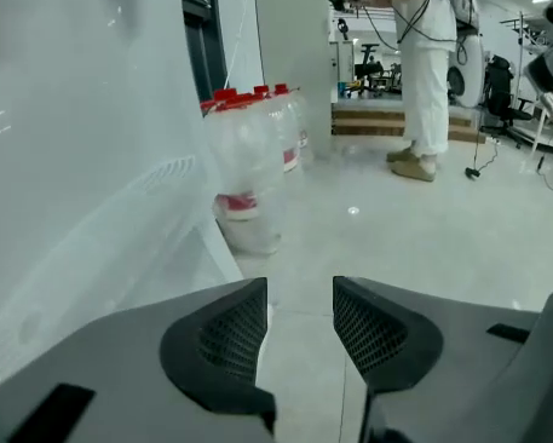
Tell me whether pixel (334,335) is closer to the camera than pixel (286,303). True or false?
True

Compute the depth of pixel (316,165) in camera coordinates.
116.2 cm

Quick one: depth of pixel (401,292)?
6.8 cm

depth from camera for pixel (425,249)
52.3 cm

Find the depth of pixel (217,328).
7.8 cm

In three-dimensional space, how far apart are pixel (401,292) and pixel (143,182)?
19.6 cm

